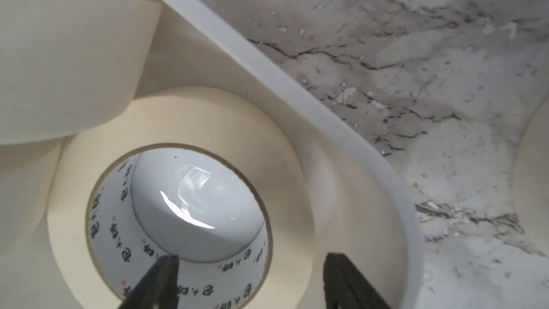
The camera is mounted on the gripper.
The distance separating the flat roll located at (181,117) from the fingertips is 5.9 centimetres.
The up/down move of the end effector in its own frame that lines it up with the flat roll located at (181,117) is 4.0 centimetres up.
